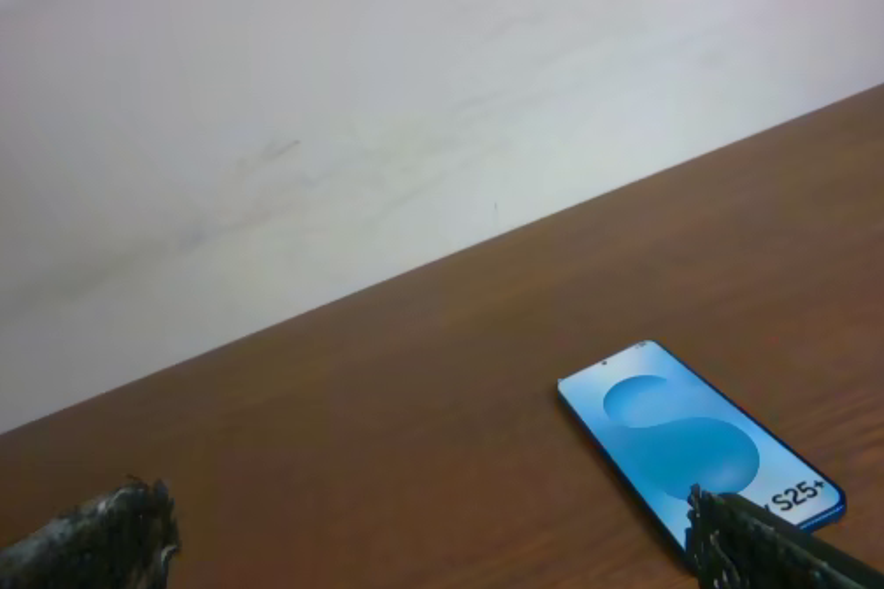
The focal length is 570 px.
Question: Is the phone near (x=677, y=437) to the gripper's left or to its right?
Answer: From what I can see, right.

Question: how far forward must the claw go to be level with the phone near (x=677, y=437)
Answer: It's 0.177 metres.

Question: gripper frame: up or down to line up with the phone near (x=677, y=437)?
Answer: It's down in the gripper's frame.

